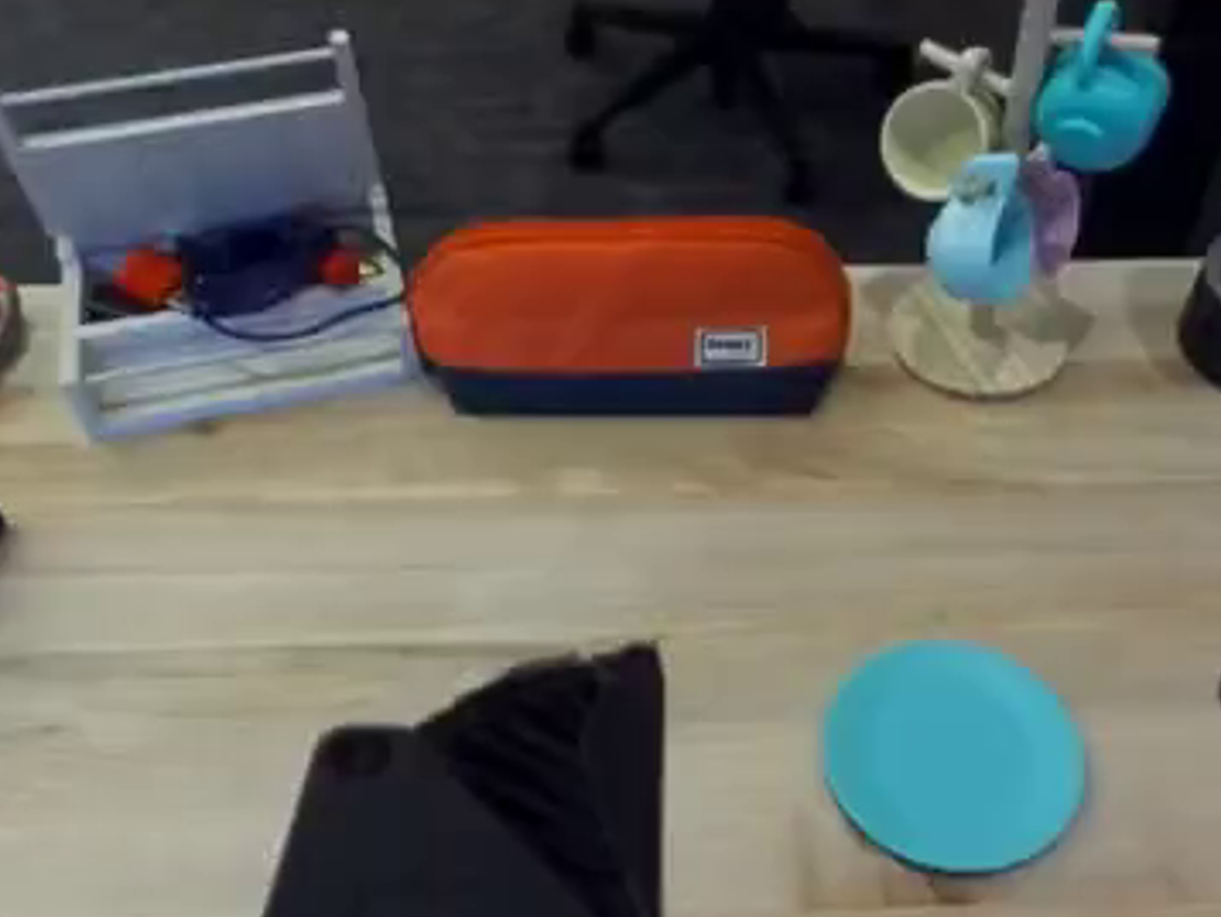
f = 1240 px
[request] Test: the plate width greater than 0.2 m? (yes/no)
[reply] No
